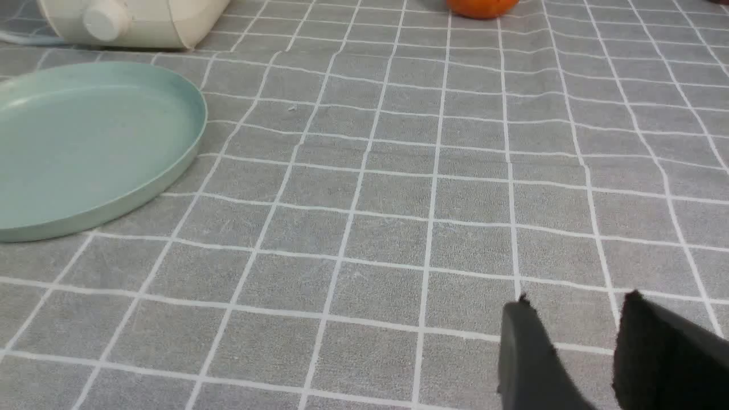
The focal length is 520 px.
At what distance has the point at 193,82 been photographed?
1.393 feet

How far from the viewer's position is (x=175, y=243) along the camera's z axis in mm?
295

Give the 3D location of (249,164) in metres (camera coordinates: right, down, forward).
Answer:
(-0.085, -0.034, 0.350)

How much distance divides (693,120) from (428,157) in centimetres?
21.0

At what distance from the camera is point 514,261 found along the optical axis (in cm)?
28.8

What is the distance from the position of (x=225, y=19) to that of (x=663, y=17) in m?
0.445

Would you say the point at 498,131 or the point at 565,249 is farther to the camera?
the point at 498,131

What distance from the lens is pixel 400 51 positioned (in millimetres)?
476

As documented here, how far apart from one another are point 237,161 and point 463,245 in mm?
164

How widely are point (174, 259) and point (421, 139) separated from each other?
18.6 centimetres

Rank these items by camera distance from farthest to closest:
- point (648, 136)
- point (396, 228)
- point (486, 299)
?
point (648, 136), point (396, 228), point (486, 299)

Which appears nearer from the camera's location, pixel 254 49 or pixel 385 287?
pixel 385 287

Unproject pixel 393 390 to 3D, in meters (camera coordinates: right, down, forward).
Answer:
(0.008, 0.079, 0.231)

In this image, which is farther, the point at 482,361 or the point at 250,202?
the point at 250,202

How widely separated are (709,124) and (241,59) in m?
0.375

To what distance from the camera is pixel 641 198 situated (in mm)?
324

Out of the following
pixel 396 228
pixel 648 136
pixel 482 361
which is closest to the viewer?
pixel 482 361

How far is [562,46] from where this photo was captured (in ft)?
1.574

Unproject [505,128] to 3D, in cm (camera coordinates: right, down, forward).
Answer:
(9.7, -6.4, 38.5)

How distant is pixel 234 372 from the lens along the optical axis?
0.237m

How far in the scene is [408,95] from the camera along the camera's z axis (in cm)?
41.9

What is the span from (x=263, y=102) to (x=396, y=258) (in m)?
0.192

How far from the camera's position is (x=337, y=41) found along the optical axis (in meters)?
0.491
